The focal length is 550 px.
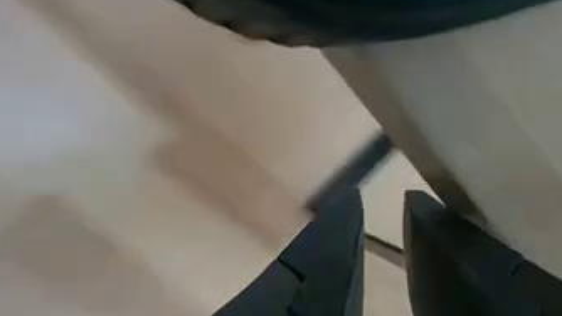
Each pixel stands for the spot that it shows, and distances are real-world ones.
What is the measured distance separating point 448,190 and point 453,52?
0.024m

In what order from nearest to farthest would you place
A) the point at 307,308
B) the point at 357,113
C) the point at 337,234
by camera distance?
1. the point at 307,308
2. the point at 337,234
3. the point at 357,113

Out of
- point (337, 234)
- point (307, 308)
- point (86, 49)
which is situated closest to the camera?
point (307, 308)

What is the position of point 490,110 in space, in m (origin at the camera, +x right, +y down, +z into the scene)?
(0.035, -0.008, 0.087)

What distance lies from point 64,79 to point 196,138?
5.1 centimetres

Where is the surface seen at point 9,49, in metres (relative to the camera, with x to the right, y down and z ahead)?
(-0.095, -0.039, 0.201)

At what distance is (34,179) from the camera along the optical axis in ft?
0.675

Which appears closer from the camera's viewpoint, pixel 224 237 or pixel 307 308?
pixel 307 308

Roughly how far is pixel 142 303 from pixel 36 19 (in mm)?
111

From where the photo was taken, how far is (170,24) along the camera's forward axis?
0.703 feet

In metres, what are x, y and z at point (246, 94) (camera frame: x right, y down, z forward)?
(-0.013, -0.026, 0.224)

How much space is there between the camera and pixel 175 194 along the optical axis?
21.9 centimetres

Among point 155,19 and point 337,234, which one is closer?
point 337,234

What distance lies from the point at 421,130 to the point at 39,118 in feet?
0.529

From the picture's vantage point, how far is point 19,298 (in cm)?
20.7

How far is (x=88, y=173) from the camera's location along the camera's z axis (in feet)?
0.690

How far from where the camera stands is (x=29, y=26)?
202 millimetres

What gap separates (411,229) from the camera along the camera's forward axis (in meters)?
0.094

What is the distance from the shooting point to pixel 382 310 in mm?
245

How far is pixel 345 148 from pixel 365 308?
7.1 centimetres

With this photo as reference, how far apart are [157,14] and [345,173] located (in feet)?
0.330

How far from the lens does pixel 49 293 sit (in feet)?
0.686
